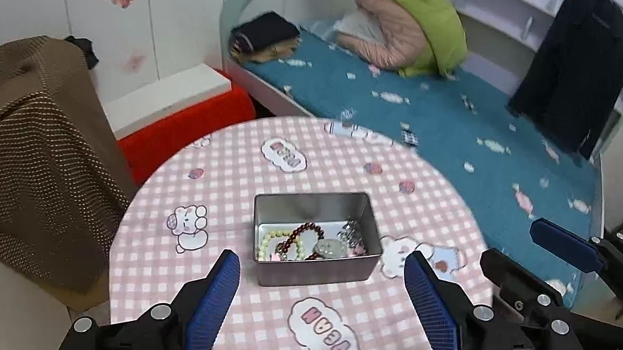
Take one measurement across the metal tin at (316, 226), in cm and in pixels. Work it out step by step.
Actual size ~ 11.3 cm
Endpoints: (316, 193), (318, 284)
Size in the image = sqrt((318 - 316)**2 + (284 - 193)**2) = 91 px
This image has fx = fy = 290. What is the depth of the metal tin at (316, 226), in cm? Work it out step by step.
Depth = focal length * actual size / size in the image = 290 * 11.3 / 91 = 36.0 cm
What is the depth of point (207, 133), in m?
1.249
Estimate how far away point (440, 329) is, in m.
0.080
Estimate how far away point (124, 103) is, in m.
1.097
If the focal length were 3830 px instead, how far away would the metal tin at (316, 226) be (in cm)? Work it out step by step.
Depth = focal length * actual size / size in the image = 3830 * 11.3 / 91 = 475.6 cm
